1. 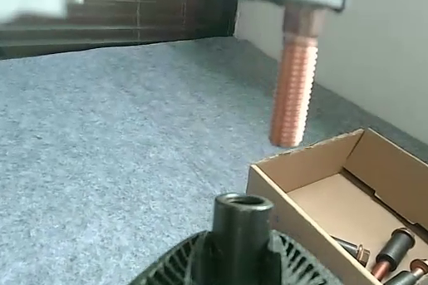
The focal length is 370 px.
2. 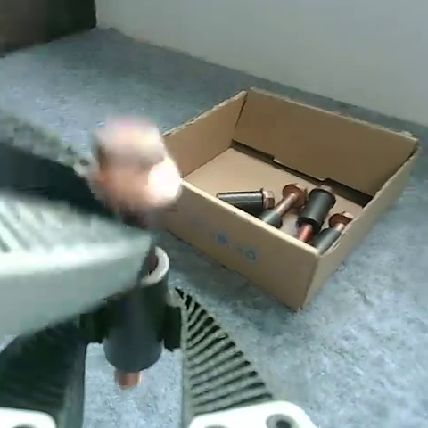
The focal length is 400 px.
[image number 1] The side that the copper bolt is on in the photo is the right.
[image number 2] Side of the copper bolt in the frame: left.
